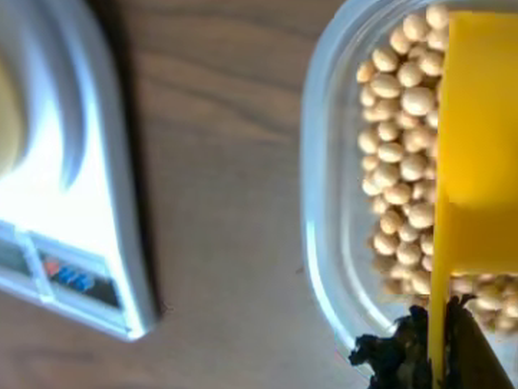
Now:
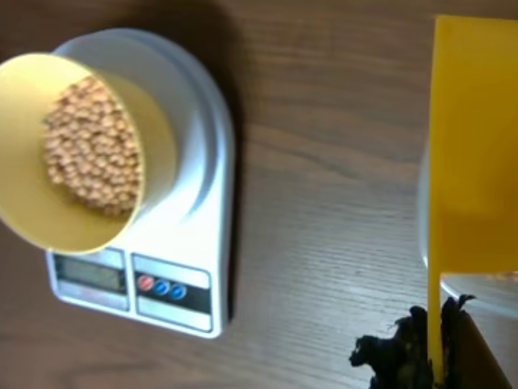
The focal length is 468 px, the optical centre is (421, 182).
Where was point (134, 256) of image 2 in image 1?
[31, 233]
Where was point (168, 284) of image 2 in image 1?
[74, 271]
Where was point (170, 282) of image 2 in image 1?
[75, 267]
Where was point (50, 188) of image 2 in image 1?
out of view
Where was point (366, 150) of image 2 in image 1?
[294, 87]
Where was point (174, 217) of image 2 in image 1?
[45, 188]
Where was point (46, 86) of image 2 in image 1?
out of view
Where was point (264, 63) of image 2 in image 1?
out of view
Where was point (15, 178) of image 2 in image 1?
out of view
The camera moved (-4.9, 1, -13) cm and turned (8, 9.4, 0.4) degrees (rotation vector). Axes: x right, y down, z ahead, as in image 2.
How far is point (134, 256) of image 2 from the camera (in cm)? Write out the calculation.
Match in image 1: (31, 233)
Lens distortion: too large to triangulate
Depth: about 34.9 cm
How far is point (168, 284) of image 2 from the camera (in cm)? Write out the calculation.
Match in image 1: (74, 271)
Lens distortion: too large to triangulate
Depth: about 35.0 cm
